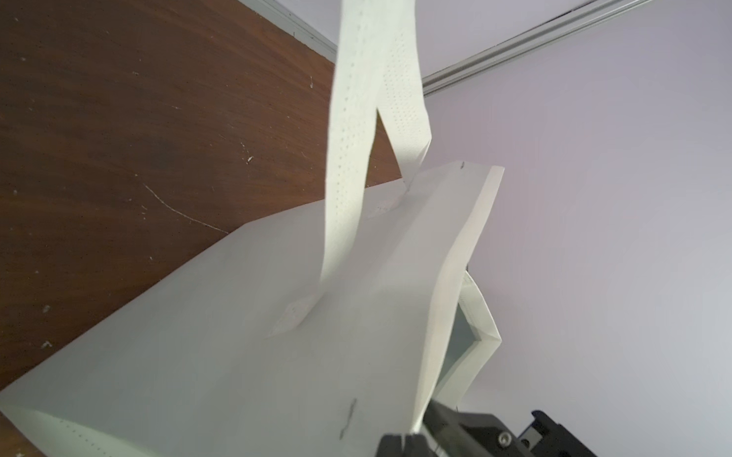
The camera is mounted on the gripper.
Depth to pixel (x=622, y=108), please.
576 millimetres
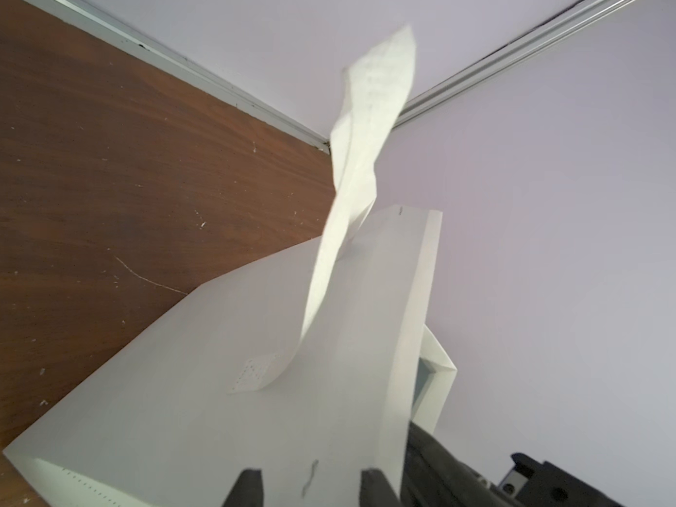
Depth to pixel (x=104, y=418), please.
192 millimetres
